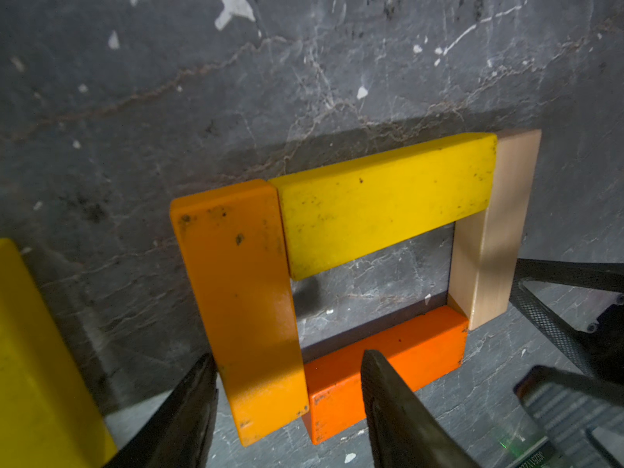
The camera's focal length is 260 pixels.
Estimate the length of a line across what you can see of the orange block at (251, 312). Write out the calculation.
Real size ≈ 2.7 cm
Opposite edges: (204, 324), (292, 302)
Size in the image = √((292 - 204)² + (324 - 302)²) = 91 px
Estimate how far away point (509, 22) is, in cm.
10.6
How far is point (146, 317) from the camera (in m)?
0.082
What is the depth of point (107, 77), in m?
0.063
